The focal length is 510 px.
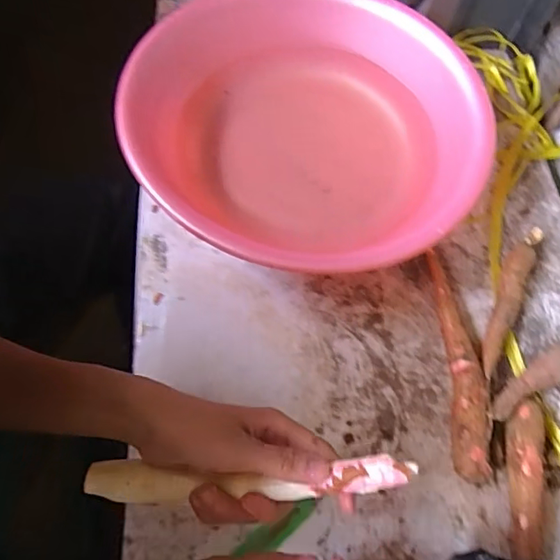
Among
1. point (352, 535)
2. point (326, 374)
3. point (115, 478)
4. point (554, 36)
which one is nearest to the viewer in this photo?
point (115, 478)

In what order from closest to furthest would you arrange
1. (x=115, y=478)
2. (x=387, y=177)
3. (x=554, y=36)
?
(x=115, y=478), (x=387, y=177), (x=554, y=36)

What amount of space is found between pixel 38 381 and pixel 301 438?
0.642ft

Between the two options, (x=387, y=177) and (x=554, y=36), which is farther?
(x=554, y=36)

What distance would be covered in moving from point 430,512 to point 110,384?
337mm

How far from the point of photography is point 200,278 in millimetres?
594

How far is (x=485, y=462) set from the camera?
50.1 cm

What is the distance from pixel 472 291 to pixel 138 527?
0.431 metres

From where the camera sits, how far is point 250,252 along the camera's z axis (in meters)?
0.490

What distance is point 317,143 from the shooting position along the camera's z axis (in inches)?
25.88

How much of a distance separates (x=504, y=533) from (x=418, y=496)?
0.087 meters

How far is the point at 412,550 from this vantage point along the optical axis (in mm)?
502

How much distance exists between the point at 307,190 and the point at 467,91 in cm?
23.2

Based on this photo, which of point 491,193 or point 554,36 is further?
point 554,36

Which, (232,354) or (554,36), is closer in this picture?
(232,354)

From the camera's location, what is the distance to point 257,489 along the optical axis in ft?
1.186

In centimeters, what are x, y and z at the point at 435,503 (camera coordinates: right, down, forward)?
(15.5, 21.9, 52.0)

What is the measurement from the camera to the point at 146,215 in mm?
630

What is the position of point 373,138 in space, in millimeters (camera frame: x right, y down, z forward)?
(124, -187, 651)

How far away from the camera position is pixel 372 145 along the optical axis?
648 millimetres

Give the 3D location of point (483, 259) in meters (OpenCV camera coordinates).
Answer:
(0.255, -0.026, 0.624)

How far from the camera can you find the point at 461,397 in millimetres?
520

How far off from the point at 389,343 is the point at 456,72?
34.7 cm
